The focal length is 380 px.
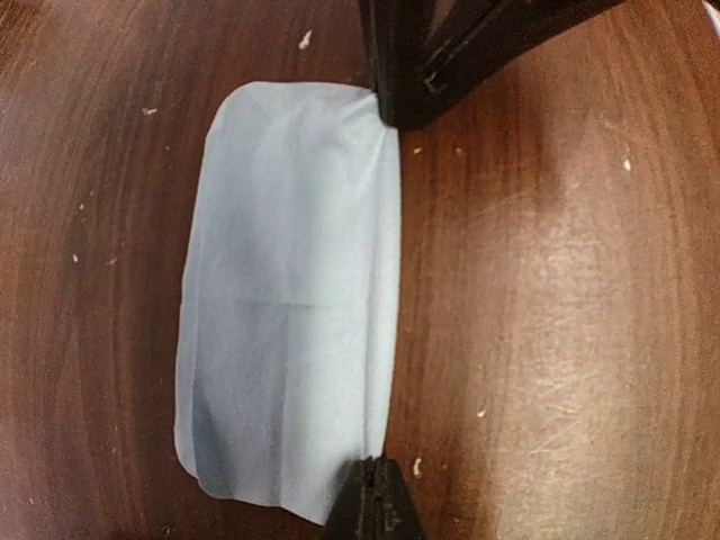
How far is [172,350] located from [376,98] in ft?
0.333

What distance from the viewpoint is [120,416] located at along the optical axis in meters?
0.111

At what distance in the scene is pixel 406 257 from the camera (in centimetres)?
10.4

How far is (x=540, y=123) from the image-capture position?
0.337 feet

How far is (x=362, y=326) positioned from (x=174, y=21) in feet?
0.533

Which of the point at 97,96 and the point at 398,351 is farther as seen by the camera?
the point at 97,96

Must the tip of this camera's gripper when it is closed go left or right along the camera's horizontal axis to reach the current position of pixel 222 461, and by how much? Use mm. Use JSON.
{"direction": "left", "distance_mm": 47}

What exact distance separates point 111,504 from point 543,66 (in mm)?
228

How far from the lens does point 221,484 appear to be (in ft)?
0.338

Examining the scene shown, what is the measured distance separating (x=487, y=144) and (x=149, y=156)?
120 mm

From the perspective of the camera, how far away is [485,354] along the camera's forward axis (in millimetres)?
98

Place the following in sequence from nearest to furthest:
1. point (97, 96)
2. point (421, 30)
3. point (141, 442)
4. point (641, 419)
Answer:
point (421, 30)
point (641, 419)
point (141, 442)
point (97, 96)

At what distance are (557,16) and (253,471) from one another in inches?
5.78

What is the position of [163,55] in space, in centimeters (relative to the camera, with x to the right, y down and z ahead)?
(-9.0, -9.9, 12.9)

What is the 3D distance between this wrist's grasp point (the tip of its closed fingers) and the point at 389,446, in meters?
0.010

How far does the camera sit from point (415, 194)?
0.106 meters

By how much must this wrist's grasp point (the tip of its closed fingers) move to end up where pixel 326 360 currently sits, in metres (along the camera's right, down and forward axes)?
(-0.013, -0.032, 0.007)

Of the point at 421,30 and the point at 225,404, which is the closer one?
the point at 421,30

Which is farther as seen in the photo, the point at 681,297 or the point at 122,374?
the point at 122,374

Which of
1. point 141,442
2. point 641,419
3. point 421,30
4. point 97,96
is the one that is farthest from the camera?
point 97,96

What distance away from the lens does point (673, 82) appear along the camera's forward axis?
0.319 feet

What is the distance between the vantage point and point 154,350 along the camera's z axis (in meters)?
0.112

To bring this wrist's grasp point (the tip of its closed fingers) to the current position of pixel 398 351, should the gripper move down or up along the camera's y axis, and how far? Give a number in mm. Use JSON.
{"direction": "up", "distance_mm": 34}

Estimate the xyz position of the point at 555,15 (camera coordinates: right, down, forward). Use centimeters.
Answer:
(4.2, -6.1, 6.5)

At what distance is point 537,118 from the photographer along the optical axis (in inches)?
4.06

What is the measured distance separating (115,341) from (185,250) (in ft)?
0.147

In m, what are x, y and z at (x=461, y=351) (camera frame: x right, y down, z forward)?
(0.025, 0.019, 0.099)
